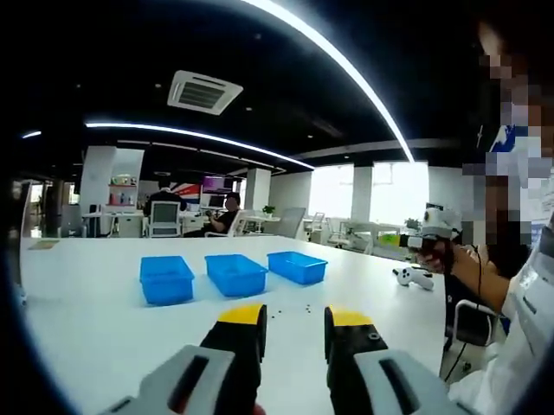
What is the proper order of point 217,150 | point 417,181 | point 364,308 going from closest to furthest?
point 364,308
point 417,181
point 217,150

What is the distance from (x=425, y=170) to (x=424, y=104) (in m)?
2.24

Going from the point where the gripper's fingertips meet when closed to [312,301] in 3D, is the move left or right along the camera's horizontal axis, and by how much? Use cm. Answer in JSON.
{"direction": "right", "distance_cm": 5.2}

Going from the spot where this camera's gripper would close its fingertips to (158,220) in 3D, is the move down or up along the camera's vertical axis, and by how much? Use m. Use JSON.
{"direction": "up", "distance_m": 0.091}

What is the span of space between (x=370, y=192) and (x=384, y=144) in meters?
1.37

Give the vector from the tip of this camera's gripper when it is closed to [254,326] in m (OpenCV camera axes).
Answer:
(-0.017, 0.003, -0.040)

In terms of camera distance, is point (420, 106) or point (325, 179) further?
point (325, 179)

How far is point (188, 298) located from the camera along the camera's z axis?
0.32 metres

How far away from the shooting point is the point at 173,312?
261mm

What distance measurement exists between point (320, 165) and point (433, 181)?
3219 mm

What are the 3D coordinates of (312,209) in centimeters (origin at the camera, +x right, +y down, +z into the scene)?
(60.4, -41.5, 536.5)

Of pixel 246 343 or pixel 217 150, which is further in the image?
pixel 217 150

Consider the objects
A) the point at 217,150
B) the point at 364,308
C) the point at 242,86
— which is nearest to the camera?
the point at 364,308

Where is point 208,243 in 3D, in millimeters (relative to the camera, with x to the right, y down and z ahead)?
(-448, 105, 911)

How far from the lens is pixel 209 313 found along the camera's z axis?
29.2 centimetres

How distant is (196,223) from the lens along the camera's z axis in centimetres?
276.7

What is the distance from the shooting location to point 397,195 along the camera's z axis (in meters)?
4.03

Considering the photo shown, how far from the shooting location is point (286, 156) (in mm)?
4713

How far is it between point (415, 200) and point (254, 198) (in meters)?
4.55

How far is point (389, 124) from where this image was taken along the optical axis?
2358 mm

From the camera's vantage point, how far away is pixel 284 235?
1.84 m

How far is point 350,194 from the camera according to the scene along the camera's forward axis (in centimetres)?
475.9

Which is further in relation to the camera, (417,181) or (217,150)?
(217,150)

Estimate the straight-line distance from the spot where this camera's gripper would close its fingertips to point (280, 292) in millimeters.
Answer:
333

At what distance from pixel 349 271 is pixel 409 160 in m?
4.29

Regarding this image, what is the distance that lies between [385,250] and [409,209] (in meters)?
2.61

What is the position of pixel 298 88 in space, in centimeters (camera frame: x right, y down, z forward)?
(9.4, -191.8, 208.0)
